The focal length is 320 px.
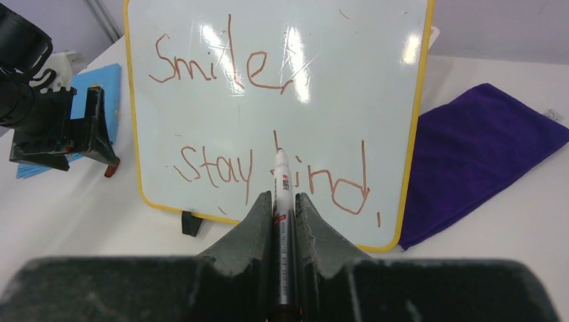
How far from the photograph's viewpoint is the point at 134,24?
386 millimetres

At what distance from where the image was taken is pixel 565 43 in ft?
1.705

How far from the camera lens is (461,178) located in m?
0.406

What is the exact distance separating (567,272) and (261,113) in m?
0.364

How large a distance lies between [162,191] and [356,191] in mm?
258

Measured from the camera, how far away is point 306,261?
3.06 inches

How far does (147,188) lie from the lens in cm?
44.2

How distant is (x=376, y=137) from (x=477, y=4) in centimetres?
38.4

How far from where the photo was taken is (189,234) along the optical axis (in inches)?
16.57

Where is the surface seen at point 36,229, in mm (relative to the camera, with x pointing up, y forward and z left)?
(-106, 496, 383)

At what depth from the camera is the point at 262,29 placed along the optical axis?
1.104 feet

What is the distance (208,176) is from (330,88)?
186 millimetres

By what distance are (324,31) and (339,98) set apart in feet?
0.220

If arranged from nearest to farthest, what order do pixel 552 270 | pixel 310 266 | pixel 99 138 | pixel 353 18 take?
pixel 310 266
pixel 353 18
pixel 552 270
pixel 99 138

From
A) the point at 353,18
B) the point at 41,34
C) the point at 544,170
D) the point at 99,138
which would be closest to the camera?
the point at 353,18

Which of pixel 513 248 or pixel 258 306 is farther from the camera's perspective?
pixel 513 248

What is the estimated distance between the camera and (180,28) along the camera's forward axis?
367mm

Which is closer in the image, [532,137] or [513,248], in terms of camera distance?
[513,248]

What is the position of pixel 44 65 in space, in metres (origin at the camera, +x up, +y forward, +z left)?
(0.125, 0.421, 0.315)

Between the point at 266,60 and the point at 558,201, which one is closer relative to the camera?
the point at 266,60

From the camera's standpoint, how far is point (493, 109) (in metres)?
0.463

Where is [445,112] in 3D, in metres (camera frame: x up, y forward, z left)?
(0.072, 0.472, -0.238)

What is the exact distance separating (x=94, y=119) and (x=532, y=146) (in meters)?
0.592
